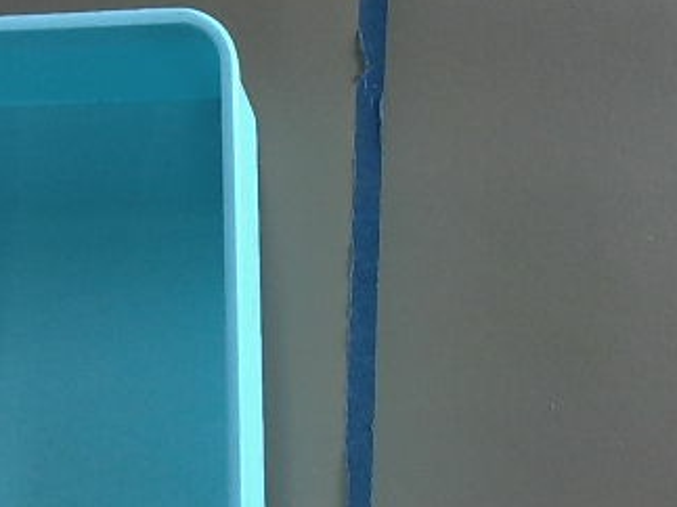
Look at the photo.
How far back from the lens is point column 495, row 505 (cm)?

35.4

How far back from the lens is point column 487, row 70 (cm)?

34.8

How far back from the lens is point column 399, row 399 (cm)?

35.5

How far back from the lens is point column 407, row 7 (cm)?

34.9

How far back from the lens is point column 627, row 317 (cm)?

34.9

